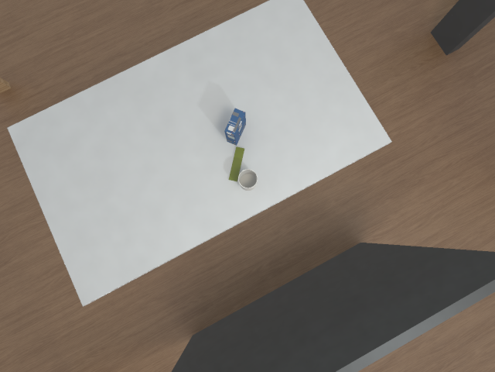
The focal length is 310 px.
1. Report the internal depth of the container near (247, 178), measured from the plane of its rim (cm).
5.2
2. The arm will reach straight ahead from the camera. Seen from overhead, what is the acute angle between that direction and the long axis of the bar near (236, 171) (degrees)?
17
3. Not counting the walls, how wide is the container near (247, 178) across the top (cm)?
5.0
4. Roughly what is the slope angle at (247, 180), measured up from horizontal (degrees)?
0
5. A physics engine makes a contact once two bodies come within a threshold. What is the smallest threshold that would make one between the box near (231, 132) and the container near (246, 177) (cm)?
8.7
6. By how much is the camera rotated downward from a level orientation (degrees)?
81
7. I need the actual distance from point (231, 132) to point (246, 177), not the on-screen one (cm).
14.2
